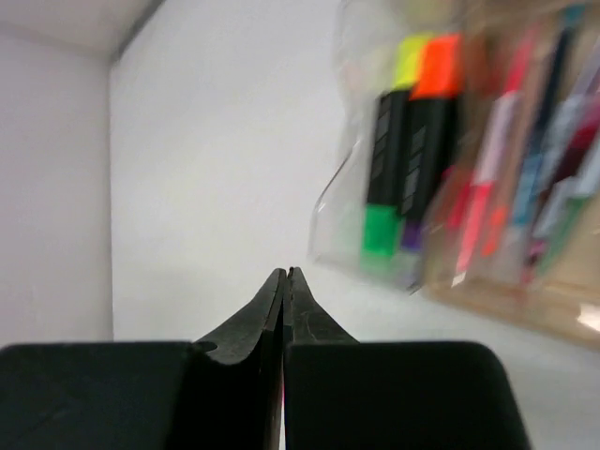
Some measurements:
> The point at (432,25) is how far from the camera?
That's 8.9 inches.
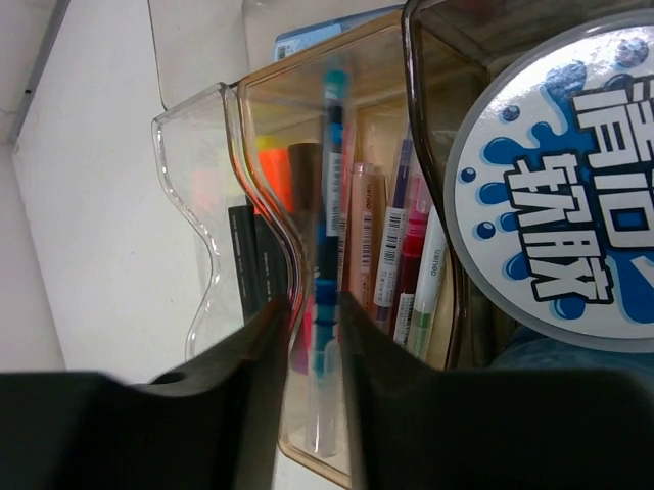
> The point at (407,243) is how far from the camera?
That's 7.1 inches.
